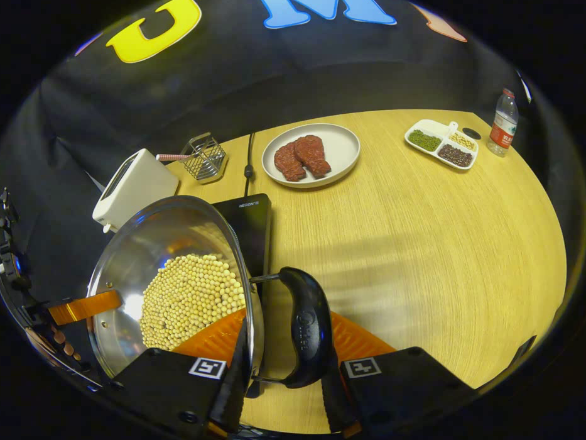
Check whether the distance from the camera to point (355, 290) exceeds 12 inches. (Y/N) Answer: N
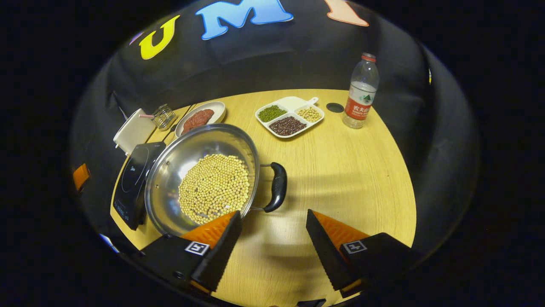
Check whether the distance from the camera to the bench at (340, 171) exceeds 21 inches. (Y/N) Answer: N
